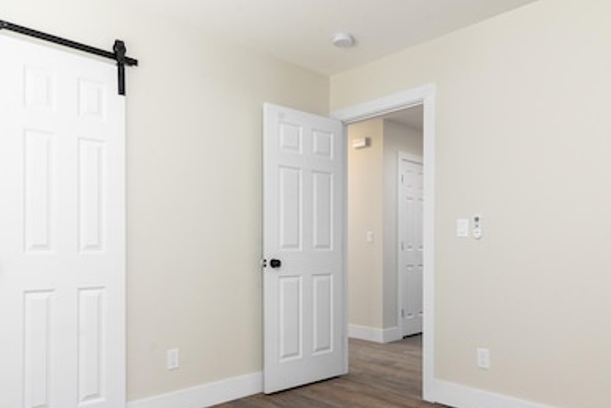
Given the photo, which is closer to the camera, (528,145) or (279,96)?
(528,145)

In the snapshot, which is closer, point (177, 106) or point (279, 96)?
point (177, 106)

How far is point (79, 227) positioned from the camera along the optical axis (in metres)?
2.54

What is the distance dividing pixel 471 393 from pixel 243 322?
168cm

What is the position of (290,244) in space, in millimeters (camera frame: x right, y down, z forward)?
(-124, 332, 3567)

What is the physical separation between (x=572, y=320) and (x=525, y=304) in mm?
273

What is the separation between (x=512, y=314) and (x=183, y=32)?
2.89 metres

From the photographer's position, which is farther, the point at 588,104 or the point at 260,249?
the point at 260,249

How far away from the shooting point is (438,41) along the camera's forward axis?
11.3ft

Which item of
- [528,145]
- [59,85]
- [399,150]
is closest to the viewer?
[59,85]

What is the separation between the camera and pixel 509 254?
9.81 feet

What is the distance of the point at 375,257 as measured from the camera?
5322 mm

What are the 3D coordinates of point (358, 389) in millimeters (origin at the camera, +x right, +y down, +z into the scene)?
(408, 1461, 3474)

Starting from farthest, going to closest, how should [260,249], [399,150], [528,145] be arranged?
[399,150], [260,249], [528,145]

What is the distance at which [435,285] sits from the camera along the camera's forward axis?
10.9 feet

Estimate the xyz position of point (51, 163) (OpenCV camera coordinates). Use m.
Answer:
(-1.40, -0.22, 2.46)

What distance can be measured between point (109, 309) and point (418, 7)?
2.67m

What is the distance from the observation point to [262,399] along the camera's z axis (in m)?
3.23

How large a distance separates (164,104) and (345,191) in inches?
67.1

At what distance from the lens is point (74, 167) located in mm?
2544

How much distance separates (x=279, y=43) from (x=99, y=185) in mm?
1711

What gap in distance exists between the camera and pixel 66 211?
8.19 feet

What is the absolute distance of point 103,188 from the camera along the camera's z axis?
265cm
